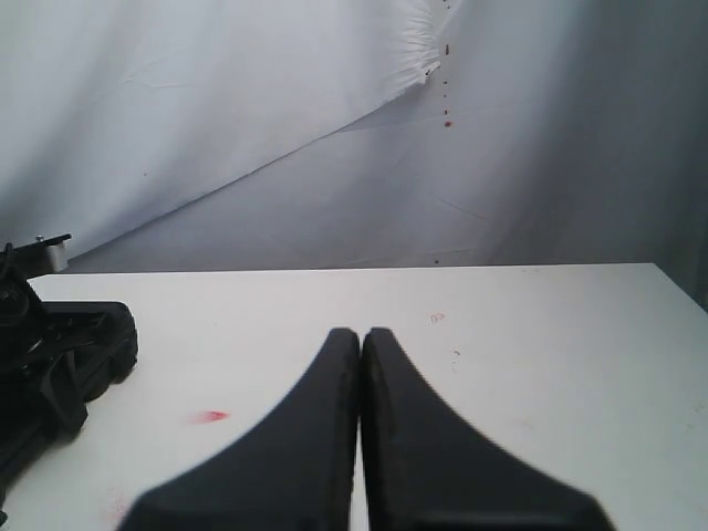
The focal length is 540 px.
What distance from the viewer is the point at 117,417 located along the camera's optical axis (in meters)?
0.465

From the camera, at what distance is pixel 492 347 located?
53.7cm

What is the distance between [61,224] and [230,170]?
344 mm

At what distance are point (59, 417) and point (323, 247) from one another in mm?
671

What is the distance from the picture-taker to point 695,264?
100.6 centimetres

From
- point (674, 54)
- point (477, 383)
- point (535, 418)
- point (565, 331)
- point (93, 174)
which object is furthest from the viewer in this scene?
point (93, 174)

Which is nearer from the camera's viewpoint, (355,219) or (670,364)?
(670,364)

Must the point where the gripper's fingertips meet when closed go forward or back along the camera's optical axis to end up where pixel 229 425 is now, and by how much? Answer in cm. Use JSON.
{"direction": "forward", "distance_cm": 32.9}

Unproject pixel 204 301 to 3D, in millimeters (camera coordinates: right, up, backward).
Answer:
(-179, -70, -657)

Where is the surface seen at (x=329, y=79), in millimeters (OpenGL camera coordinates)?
(-39, 268, -893)

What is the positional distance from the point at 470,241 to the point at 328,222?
0.888 feet

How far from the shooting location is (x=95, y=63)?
890 mm

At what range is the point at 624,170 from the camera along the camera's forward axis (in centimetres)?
95.0

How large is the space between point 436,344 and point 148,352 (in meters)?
0.292

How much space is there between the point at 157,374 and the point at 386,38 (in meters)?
0.610

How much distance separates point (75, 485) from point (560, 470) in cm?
34.6

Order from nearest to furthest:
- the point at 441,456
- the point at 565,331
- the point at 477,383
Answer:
the point at 441,456 → the point at 477,383 → the point at 565,331

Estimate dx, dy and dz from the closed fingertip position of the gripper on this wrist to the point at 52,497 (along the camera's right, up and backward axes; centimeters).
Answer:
(-21.3, -14.5, -26.6)

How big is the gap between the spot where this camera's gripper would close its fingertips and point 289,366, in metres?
0.415

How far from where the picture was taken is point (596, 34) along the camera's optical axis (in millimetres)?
862

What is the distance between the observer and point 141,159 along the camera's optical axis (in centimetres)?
96.2

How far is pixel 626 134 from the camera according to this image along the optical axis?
92.3cm

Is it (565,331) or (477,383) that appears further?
(565,331)

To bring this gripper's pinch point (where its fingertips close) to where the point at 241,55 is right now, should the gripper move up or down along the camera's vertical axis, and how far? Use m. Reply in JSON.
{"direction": "up", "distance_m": 0.335}

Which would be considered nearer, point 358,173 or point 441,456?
point 441,456

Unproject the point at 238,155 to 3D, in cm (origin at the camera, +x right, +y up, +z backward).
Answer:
(-20.1, 15.4, -95.6)

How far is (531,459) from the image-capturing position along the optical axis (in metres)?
0.400
